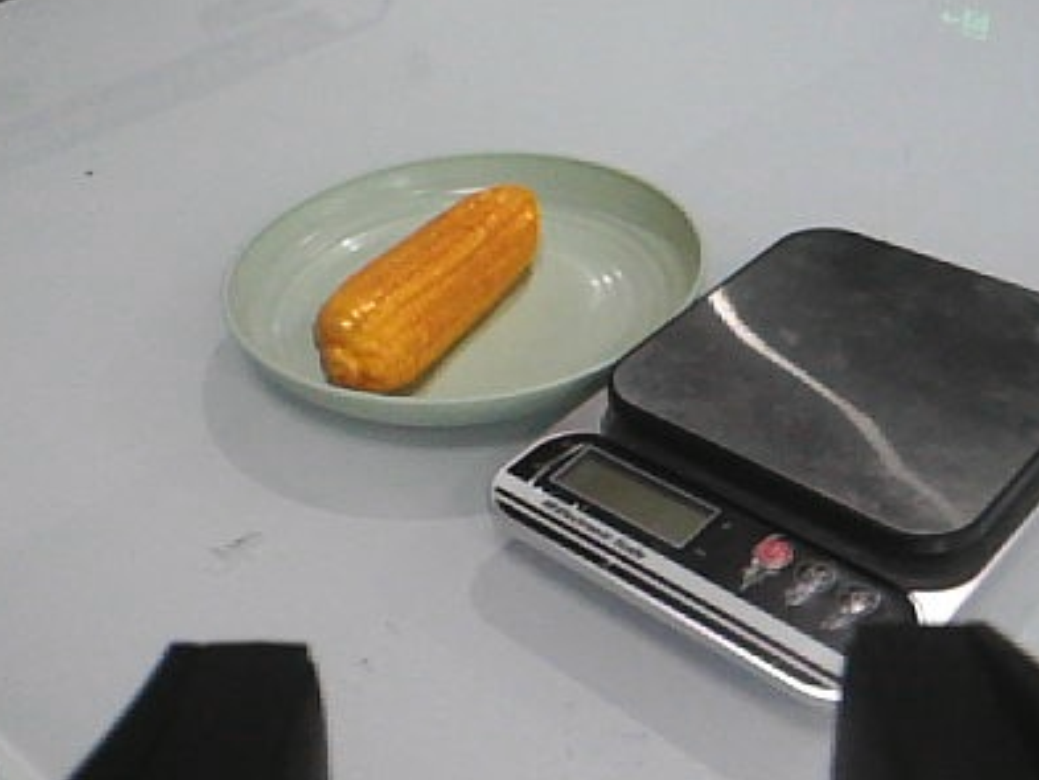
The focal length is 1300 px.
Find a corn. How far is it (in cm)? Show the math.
Pixel: (413, 302)
Edge pixels: (396, 246), (469, 330)
Apparent size = √((469 - 396)² + (330 - 246)²) = 111 px
True size ≈ 4.4 cm
Distance from the camera = focal length × true size / apparent size = 1300 × 4.4 / 111 = 51.5 cm
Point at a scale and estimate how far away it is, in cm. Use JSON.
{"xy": [812, 461], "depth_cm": 40.7}
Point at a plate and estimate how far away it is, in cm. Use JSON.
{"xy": [614, 271], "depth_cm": 56.6}
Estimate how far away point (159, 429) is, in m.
0.51
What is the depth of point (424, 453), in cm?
48.4
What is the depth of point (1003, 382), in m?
0.43
